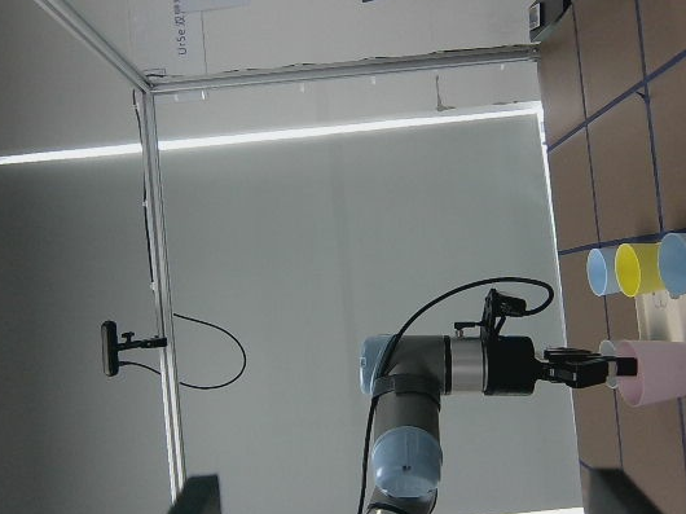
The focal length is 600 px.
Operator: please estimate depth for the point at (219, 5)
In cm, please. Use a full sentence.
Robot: The range from the camera to the point at (219, 5) is 245.0 centimetres.
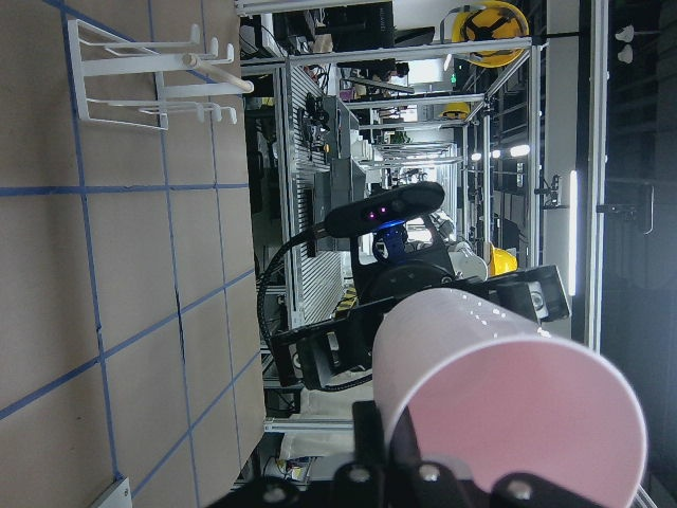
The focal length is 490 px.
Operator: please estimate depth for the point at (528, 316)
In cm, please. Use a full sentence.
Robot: The range from the camera to the point at (528, 316) is 23.1 centimetres.
